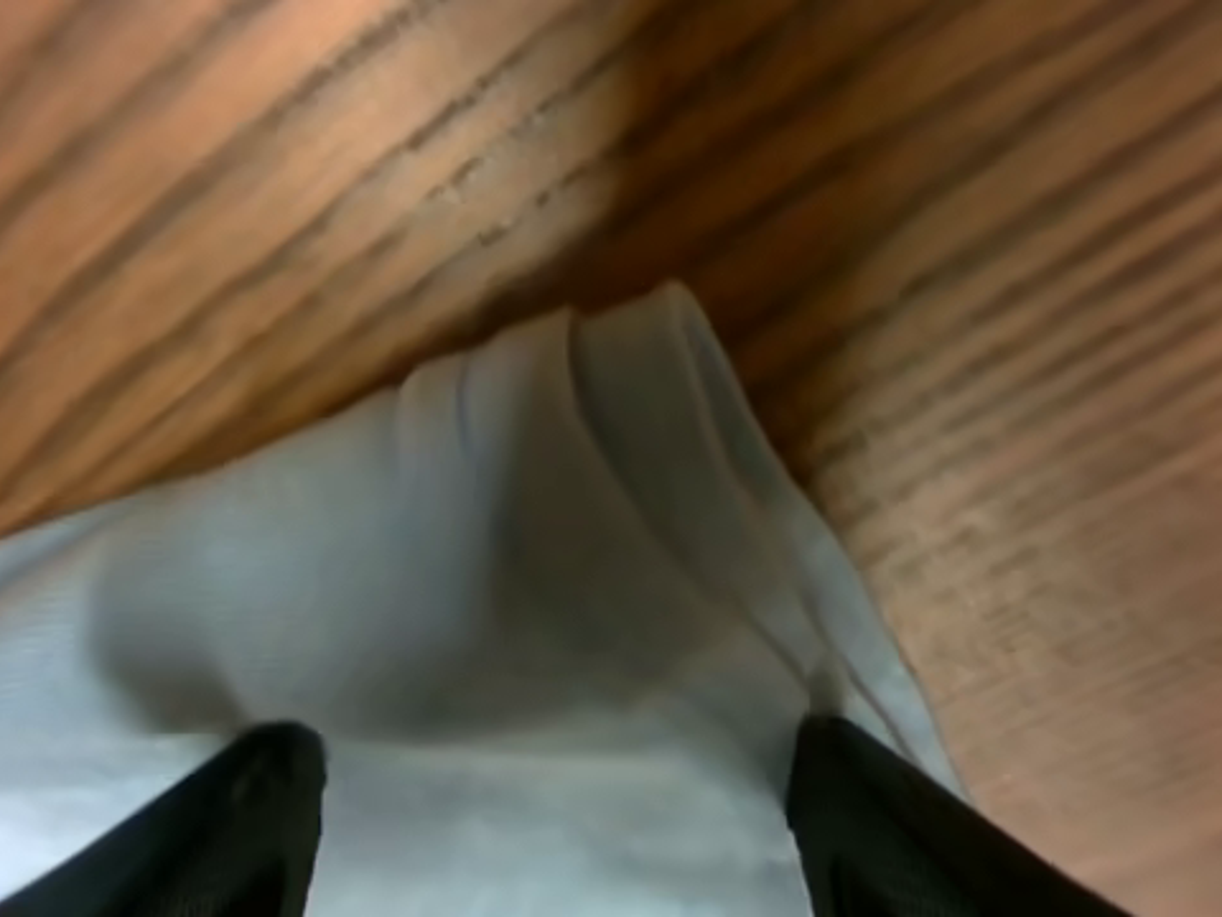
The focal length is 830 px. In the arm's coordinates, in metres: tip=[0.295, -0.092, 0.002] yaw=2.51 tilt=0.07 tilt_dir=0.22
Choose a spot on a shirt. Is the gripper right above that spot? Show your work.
Shirt: pixel (512, 561)
Where the gripper would land: (554, 741)
Offset right in the picture ≈ -0.005 m
Offset up in the picture ≈ 0.025 m
Picture right, in the arm's axes = (cos(yaw), sin(yaw)) = (cos(2.51), sin(2.51)) = (-0.807, 0.590)
Picture up, in the arm's axes = (-sin(yaw), cos(yaw)) = (-0.590, -0.807)
Move = offset right × picture right + offset up × picture up = -0.005 × (-0.807, 0.590) + 0.025 × (-0.590, -0.807) = (-0.011, -0.023) m
Goal = tip + move = (0.295, -0.092) + (-0.011, -0.023) = (0.284, -0.115) m
Length of the move = √((-0.011)² + (-0.023)²) = 0.025 m
Lined up (within 0.02 m)? 0.025 ≥ 0.02, so no
